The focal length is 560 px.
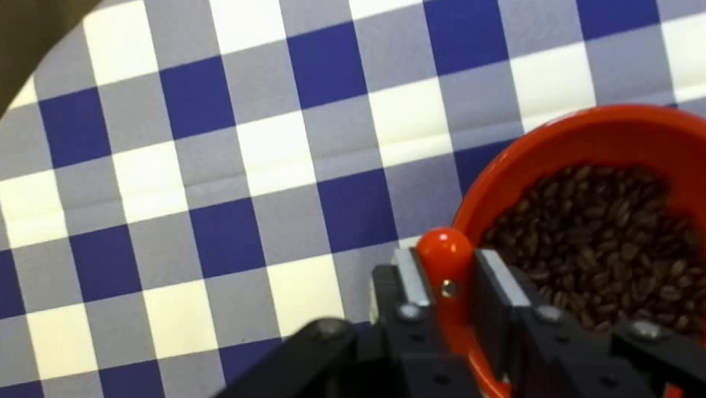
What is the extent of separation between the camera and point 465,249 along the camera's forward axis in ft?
0.543

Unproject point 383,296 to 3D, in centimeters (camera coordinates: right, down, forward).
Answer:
(0.8, 2.6, 14.7)

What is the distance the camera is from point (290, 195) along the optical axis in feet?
1.077

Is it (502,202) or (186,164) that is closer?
(502,202)

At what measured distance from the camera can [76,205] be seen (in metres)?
0.343

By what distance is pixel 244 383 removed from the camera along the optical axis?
0.333 feet

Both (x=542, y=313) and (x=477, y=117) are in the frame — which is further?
(x=477, y=117)

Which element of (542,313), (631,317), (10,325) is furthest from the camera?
(10,325)

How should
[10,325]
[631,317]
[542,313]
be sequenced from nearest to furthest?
[542,313] → [631,317] → [10,325]

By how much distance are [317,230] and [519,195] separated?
0.115 meters

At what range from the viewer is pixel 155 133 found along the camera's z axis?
0.337 meters

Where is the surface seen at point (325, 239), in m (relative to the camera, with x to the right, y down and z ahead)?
(-0.017, 0.024, 0.326)

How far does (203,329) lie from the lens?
1.097 feet

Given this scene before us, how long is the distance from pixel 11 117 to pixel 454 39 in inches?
10.84

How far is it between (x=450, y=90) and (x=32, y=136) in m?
0.258

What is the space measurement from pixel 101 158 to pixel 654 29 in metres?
0.325

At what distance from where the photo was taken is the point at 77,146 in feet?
1.124

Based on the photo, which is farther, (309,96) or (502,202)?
(309,96)

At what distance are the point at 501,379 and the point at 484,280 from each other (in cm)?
2.7

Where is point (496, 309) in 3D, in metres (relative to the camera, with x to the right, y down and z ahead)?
(0.036, 0.028, 0.139)

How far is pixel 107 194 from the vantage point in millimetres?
341

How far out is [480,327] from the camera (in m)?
0.153
